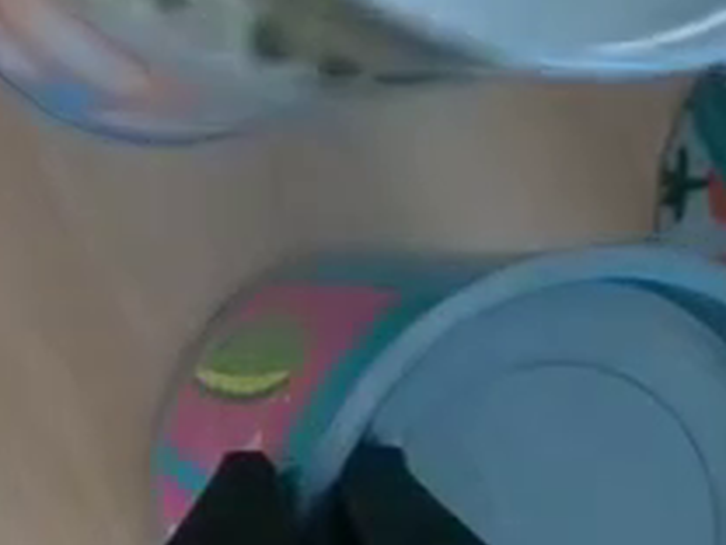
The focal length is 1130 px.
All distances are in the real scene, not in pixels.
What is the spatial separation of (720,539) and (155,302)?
99 mm

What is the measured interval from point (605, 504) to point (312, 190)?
0.092 m

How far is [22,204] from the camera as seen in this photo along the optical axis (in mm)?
181

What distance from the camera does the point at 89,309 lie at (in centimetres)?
18.6

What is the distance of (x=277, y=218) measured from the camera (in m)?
0.198

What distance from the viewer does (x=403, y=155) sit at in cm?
20.5

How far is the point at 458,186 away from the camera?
210mm

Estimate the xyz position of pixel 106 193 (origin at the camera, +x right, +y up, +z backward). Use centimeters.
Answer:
(-4.3, 1.3, -18.7)

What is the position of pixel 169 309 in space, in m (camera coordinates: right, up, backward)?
(-0.033, -0.006, -0.191)

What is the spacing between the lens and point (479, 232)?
0.697 ft

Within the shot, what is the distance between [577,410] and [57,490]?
0.099 metres

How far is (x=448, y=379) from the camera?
0.116 metres

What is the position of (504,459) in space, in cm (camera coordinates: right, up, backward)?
(1.4, -1.9, -11.9)

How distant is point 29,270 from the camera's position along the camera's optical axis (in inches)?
7.16

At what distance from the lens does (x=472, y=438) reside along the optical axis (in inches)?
4.61
